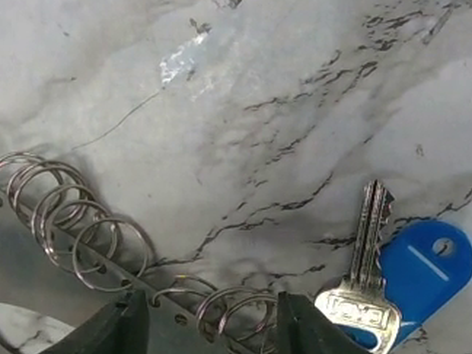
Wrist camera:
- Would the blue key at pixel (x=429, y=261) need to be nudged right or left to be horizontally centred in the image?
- left
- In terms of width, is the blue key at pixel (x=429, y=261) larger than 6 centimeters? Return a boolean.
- false
